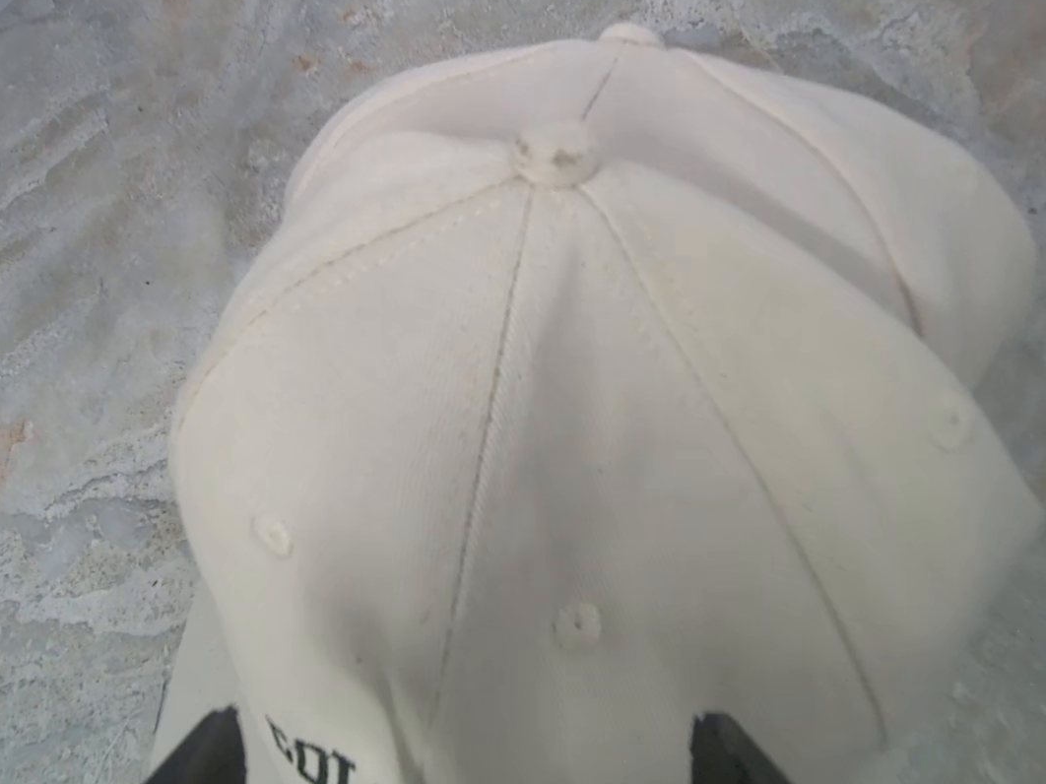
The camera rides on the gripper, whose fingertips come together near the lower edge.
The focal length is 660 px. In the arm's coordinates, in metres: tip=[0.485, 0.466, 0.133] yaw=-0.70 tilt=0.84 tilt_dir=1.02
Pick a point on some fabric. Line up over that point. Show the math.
Fabric: at (580, 282)
Going straight down, the gripper lands at: (540, 696)
Error right in the image ≈ 0.017 m
Error up in the image ≈ 0.069 m
Image right, in the arm's axes = (cos(yaw), sin(yaw)) = (cos(-0.70), sin(-0.70)) = (0.765, -0.644)
Image up, in the arm's axes = (-sin(yaw), cos(yaw)) = (0.644, 0.765)
Move = error right × image right + error up × image up = 0.017 × (0.765, -0.644) + 0.069 × (0.644, 0.765) = (0.057, 0.042) m
New position = tip + move = (0.485, 0.466) + (0.057, 0.042) = (0.542, 0.508) m
Length of the move = √(0.057² + 0.042²) = 0.071 m
Already lined up (within 0.02 m)? 0.071 ≥ 0.02, so no
